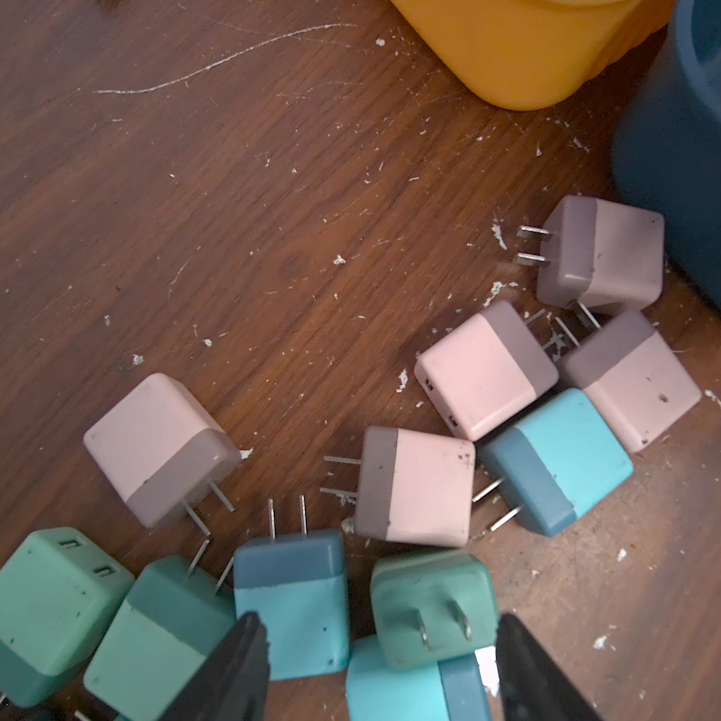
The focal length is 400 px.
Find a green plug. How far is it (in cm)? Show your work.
Pixel: (431, 589)
Opposite edges: (374, 618), (494, 594)
Size in the image = √((494 − 374)² + (618 − 594)²) = 122 px
Actual size ≈ 4.0 cm
Distance from the camera = focal length × actual size ÷ size in the image = 400 × 4.0 ÷ 122 = 13.1 cm
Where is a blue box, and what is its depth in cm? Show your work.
Pixel: (287, 569)
Opposite edges: (237, 612), (347, 599)
Size in the image = √((347 − 237)² + (612 − 599)²) = 111 px
Actual size ≈ 4.0 cm
Distance from the camera = focal length × actual size ÷ size in the image = 400 × 4.0 ÷ 111 = 14.4 cm
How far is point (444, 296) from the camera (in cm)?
19.8
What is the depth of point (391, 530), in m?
0.153
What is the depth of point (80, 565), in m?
0.155
